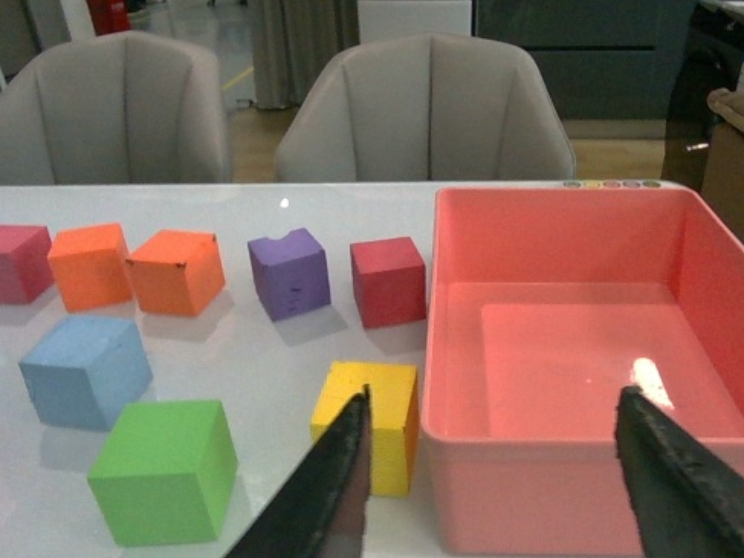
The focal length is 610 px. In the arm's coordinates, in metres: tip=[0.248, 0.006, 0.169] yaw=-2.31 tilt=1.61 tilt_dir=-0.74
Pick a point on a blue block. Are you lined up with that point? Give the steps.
Blue block: pixel (89, 367)
Where the gripper would land if it went straight down: below the image
Gap right in the image ≈ -0.248 m
Gap up in the image ≈ 0.266 m
Image right, in the arm's axes = (cos(yaw), sin(yaw)) = (cos(-2.31), sin(-2.31)) = (-0.674, -0.739)
Image up, in the arm's axes = (-sin(yaw), cos(yaw)) = (0.739, -0.674)
Move = gap right × image right + gap up × image up = -0.248 × (-0.674, -0.739) + 0.266 × (0.739, -0.674) = (0.364, 0.004) m
New position = tip + move = (0.248, 0.006) + (0.364, 0.004) = (0.612, 0.010) m
Length of the move = √(0.364² + 0.004²) = 0.364 m
Lined up (within 0.02 m)? 0.364 ≥ 0.02, so no
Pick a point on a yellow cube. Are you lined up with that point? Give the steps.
Yellow cube: pixel (391, 382)
Where the gripper would land if it went straight down: below the image
Gap right in the image ≈ -0.033 m
Gap up in the image ≈ 0.245 m
Image right, in the arm's axes = (cos(yaw), sin(yaw)) = (cos(-2.31), sin(-2.31)) = (-0.674, -0.739)
Image up, in the arm's axes = (-sin(yaw), cos(yaw)) = (0.739, -0.674)
Move = gap right × image right + gap up × image up = -0.033 × (-0.674, -0.739) + 0.245 × (0.739, -0.674) = (0.203, -0.141) m
New position = tip + move = (0.248, 0.006) + (0.203, -0.141) = (0.451, -0.135) m
Length of the move = √(0.203² + (-0.141)²) = 0.247 m
Lined up (within 0.02 m)? 0.247 ≥ 0.02, so no
